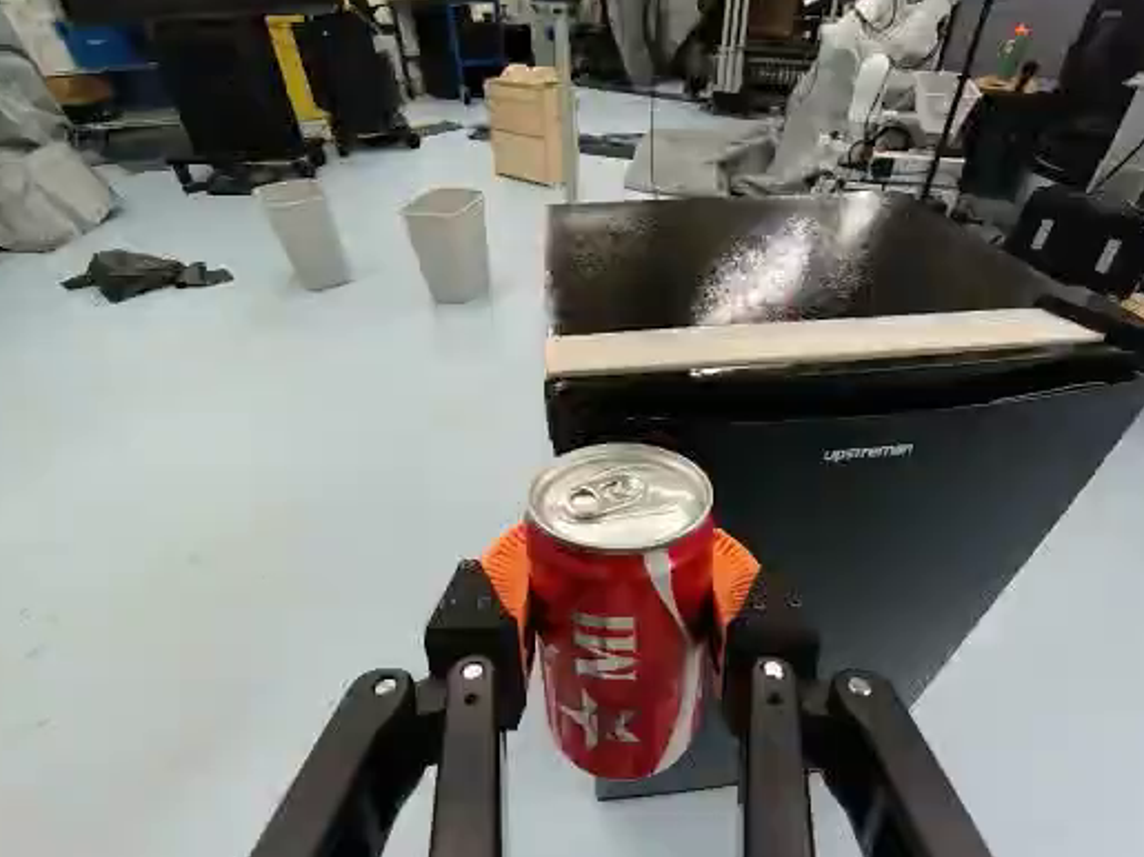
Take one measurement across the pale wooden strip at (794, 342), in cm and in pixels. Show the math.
Actual size ≈ 42.6 cm
Edges: (546, 357), (1083, 326)
Apparent size = sqrt((1083 - 546)^2 + (357 - 326)^2) = 538 px
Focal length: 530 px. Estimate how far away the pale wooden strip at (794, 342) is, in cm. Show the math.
Distance = focal length * actual size / apparent size = 530 * 42.6 / 538 = 42.0 cm
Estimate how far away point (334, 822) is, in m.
0.09
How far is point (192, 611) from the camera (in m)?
1.14
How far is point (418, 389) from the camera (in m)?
1.78
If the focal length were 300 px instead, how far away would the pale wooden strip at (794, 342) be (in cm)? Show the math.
Distance = focal length * actual size / apparent size = 300 * 42.6 / 538 = 23.8 cm
